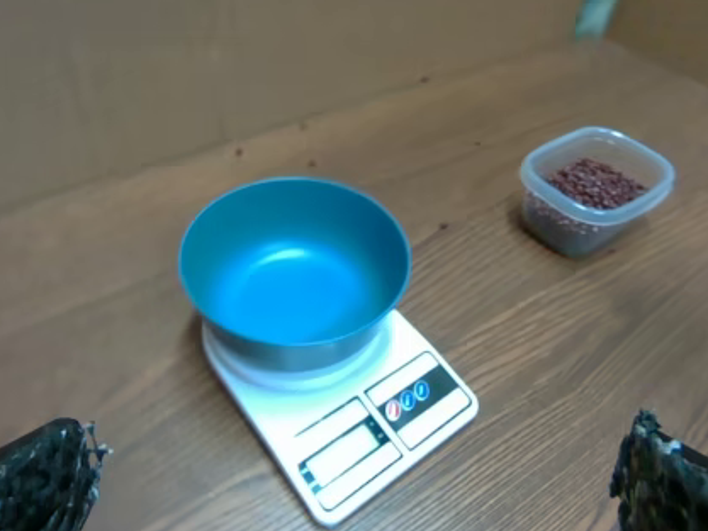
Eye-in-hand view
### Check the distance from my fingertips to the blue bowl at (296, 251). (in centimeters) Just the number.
39.3

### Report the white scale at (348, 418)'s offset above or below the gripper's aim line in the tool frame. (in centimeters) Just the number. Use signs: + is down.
21.1

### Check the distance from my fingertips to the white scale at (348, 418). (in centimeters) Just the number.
31.9

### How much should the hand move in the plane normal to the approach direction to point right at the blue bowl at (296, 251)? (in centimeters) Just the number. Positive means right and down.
-5.6, 13.7

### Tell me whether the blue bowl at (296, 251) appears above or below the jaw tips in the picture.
above

